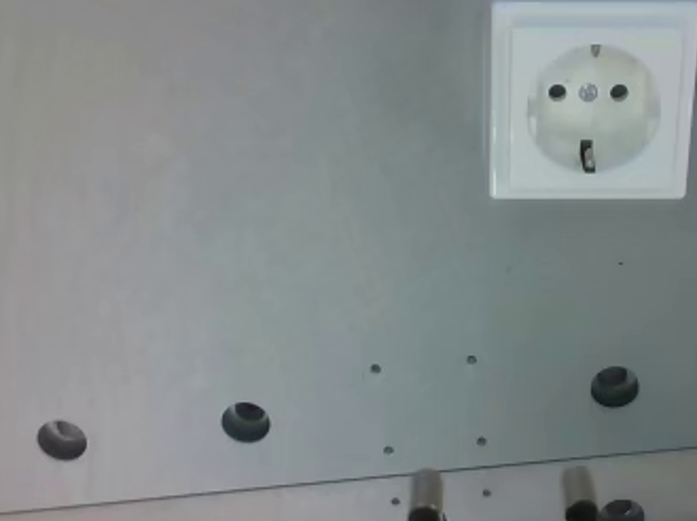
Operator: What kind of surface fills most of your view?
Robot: A smooth grey metal-looking panel with holes
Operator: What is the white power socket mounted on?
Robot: The white power socket is mounted on a grey metal-looking panel.
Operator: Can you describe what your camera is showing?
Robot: I see a grey panel with several large and small round holes, a white power socket at the upper right, and two metallic cylindrical posts near the bottom edge.
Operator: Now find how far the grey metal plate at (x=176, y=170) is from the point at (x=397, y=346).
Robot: roughly 4.0 in
